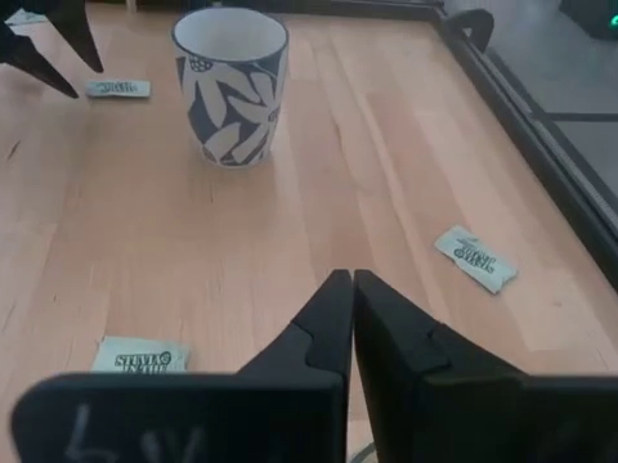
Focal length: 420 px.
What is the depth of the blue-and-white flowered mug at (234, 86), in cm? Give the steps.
Real size ~ 7.5 cm
Edges: (182, 86), (282, 86)
Size in pixels = 282 - 182 = 100 px
Distance from the camera = focal length * real size / size in pixels = 420 * 7.5 / 100 = 31.5 cm
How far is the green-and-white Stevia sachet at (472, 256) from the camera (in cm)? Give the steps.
Real size ~ 6.0 cm
Edges: (445, 234), (505, 282)
Size in pixels = sqrt((505 - 445)**2 + (282 - 234)**2) = 77 px
Distance from the camera = focal length * real size / size in pixels = 420 * 6.0 / 77 = 32.7 cm
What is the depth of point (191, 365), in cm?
25.4
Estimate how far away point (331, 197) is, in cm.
36.1
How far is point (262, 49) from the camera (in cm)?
32.8
